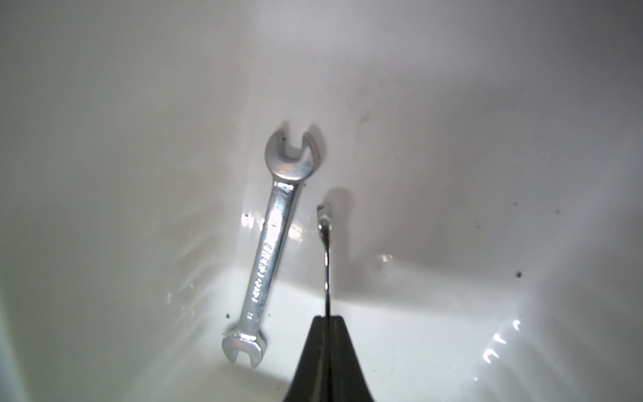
Prompt: Report the horizontal and vertical correction that brings the gripper in line with the small open-end wrench at (291,171).
Response: left: 1.3 centimetres / up: 5.8 centimetres

Prompt: I need the approach-axis distance from the fingertips to the small open-end wrench at (291,171).
Response: 2.0 centimetres

